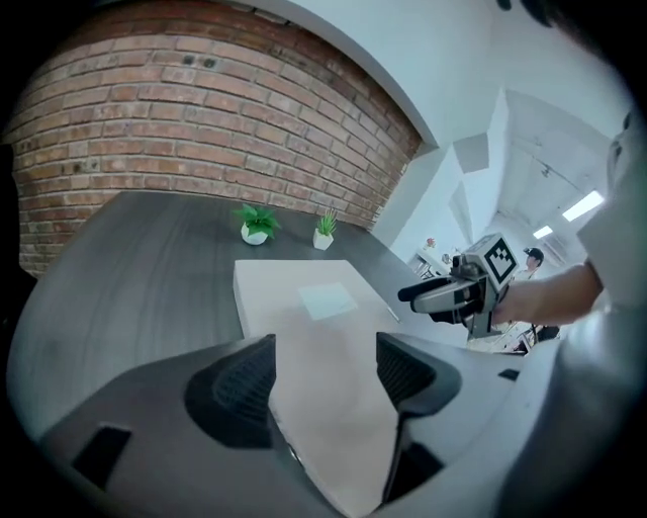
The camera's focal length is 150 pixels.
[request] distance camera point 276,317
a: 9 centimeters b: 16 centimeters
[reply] b
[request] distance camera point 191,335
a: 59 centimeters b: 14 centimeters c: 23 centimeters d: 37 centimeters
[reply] b
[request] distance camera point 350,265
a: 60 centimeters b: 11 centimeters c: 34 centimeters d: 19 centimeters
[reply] c
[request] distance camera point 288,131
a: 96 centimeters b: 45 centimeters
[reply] b
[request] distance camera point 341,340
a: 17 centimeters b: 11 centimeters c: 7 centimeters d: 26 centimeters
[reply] a
